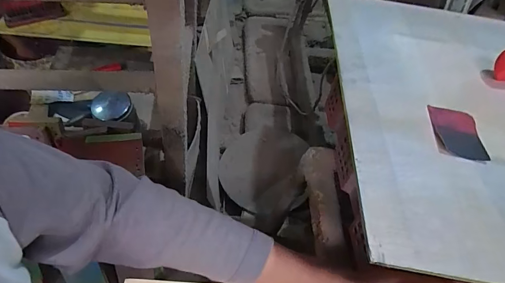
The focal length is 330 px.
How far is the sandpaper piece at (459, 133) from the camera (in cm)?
29.8
